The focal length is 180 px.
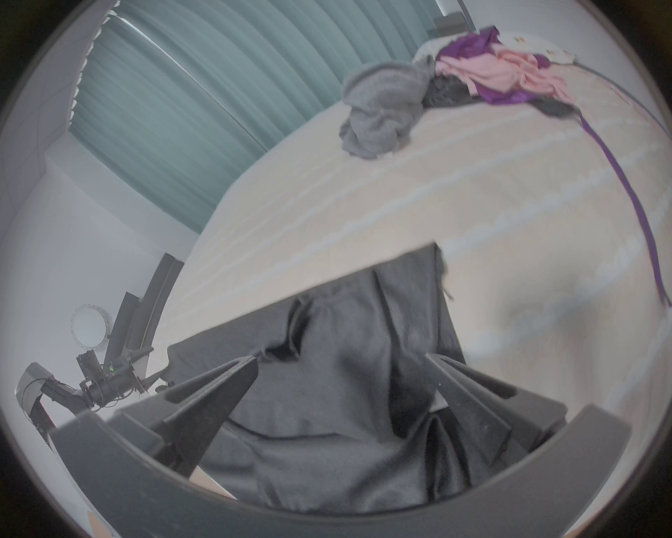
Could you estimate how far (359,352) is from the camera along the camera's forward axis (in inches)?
5.17

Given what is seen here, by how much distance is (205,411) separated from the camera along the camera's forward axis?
0.045 meters

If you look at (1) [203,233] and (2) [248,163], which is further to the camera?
(2) [248,163]

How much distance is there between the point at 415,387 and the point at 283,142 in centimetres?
117.7

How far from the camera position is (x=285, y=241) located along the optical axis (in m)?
0.277

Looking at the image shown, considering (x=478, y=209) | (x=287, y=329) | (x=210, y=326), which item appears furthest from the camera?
(x=210, y=326)

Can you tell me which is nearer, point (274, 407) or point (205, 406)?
point (205, 406)

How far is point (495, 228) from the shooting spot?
11.5 cm

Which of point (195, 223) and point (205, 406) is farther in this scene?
point (195, 223)

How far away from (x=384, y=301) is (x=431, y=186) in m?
0.135

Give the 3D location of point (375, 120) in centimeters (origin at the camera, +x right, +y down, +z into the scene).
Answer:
(5.5, -20.5, 20.5)

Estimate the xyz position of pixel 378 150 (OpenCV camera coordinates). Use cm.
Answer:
(6.2, -17.2, 23.1)

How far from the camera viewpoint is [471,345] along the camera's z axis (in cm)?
9.4

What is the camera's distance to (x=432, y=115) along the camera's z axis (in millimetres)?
240

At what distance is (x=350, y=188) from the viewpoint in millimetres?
248

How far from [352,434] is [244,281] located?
275 millimetres

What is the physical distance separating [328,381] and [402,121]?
14.05 inches

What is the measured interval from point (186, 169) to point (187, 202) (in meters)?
0.494

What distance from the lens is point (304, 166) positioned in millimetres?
410

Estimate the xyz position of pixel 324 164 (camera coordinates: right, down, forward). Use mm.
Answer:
(-21, -216, 345)

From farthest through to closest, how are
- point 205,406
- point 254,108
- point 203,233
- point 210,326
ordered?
1. point 254,108
2. point 203,233
3. point 210,326
4. point 205,406

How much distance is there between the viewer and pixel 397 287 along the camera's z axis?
5.45 inches

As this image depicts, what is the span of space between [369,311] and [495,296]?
0.095 m
